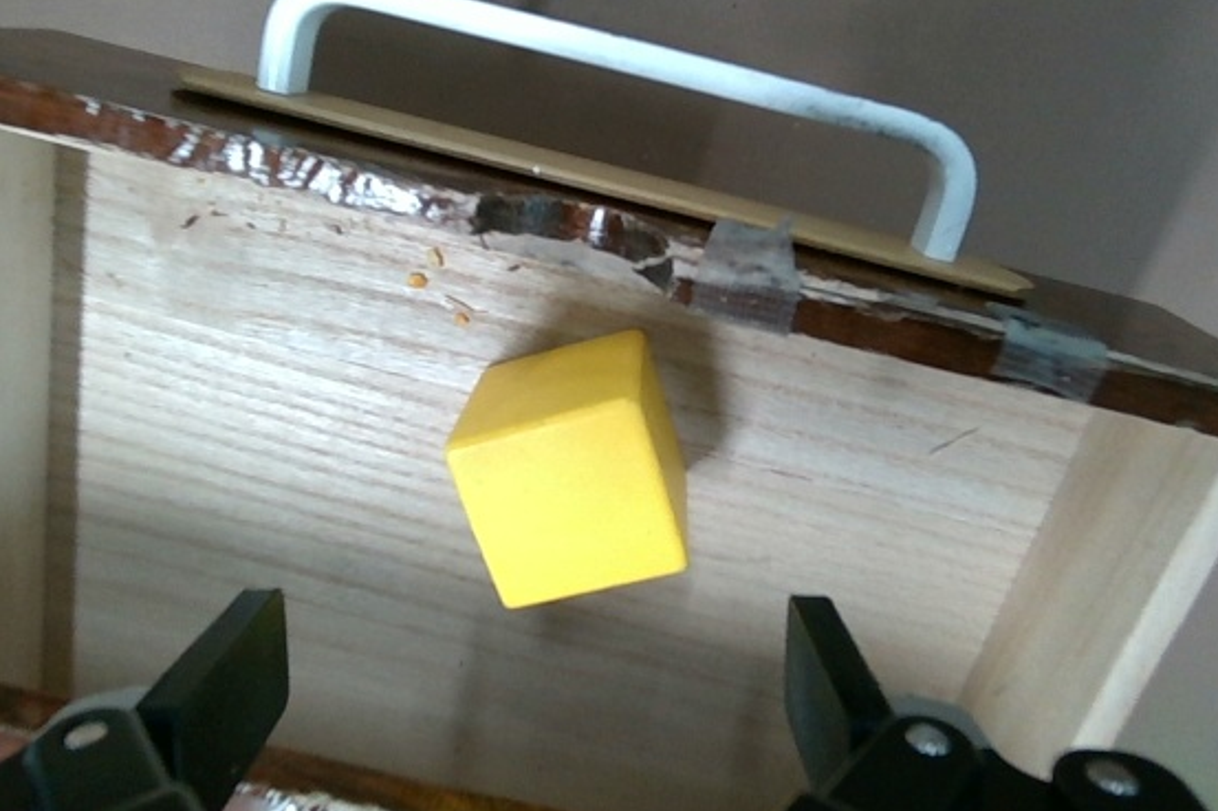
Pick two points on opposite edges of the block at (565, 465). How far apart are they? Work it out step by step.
Real size: about 6.4 cm
Endpoints: (538, 355), (597, 588)
Size in the image = sqrt((597 - 538)^2 + (588 - 355)^2) = 240 px
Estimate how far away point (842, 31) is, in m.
0.321
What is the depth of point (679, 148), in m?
0.342
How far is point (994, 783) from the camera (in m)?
0.101
